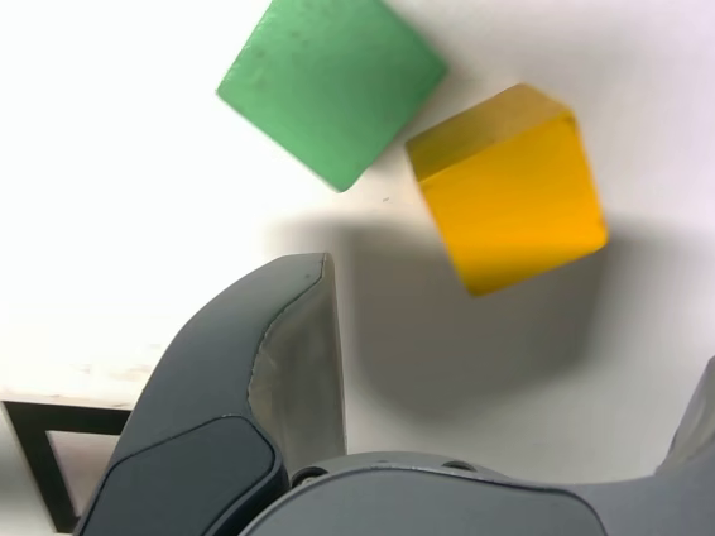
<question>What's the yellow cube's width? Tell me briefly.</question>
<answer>Something like 3.8 cm.</answer>
